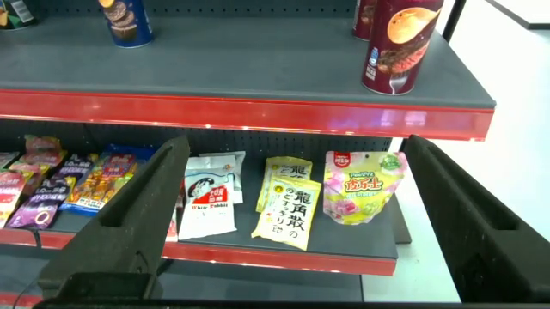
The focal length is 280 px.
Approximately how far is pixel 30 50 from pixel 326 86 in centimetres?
49.5

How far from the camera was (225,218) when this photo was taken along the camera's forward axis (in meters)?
0.684

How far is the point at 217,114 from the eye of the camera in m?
0.351

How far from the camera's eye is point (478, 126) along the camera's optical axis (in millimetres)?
344

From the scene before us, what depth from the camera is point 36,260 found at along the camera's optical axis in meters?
1.073

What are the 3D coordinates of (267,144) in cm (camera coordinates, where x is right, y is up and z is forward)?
(-2.2, 3.1, 82.5)

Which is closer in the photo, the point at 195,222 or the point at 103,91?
the point at 103,91

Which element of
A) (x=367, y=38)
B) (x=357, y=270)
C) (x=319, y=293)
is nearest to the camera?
(x=367, y=38)

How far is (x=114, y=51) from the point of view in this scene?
45.8 centimetres

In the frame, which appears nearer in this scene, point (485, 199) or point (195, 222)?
point (485, 199)

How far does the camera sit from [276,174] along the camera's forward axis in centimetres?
78.0

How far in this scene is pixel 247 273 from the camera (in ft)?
3.317

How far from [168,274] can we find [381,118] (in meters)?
0.975

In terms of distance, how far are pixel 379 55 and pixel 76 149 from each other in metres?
0.975

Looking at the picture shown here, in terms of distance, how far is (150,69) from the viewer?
0.402 m

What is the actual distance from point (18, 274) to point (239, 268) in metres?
0.813

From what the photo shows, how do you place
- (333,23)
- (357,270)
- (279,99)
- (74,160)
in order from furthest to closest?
(74,160) > (357,270) > (333,23) > (279,99)

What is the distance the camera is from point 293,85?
35.4 centimetres

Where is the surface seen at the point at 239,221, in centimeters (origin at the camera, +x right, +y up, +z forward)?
(-8.8, -16.3, 70.2)

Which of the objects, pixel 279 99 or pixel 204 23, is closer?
pixel 279 99

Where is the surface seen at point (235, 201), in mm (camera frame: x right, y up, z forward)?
(-101, -117, 719)

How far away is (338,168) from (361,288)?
599 millimetres

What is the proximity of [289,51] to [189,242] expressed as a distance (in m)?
0.482
